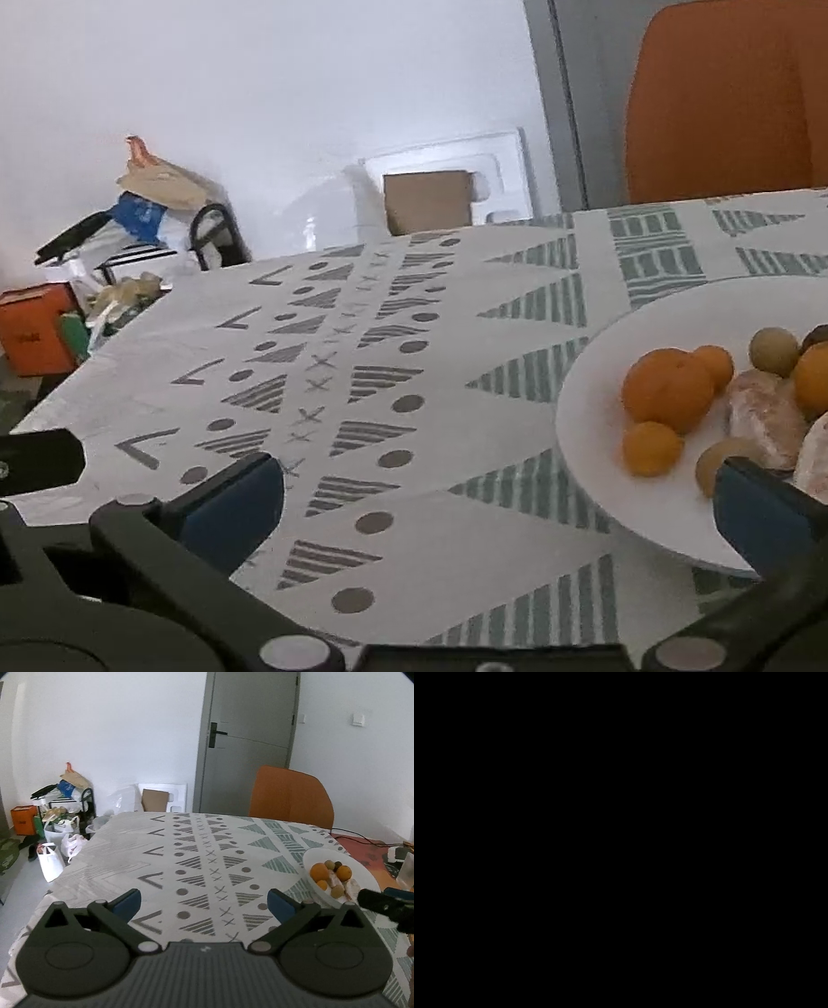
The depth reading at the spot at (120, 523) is 8cm.
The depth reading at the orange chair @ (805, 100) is 69cm.
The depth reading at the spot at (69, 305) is 219cm.
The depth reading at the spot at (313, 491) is 34cm.
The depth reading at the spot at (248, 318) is 56cm.
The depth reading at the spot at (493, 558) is 27cm.
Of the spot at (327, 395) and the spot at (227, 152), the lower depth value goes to the spot at (327, 395).
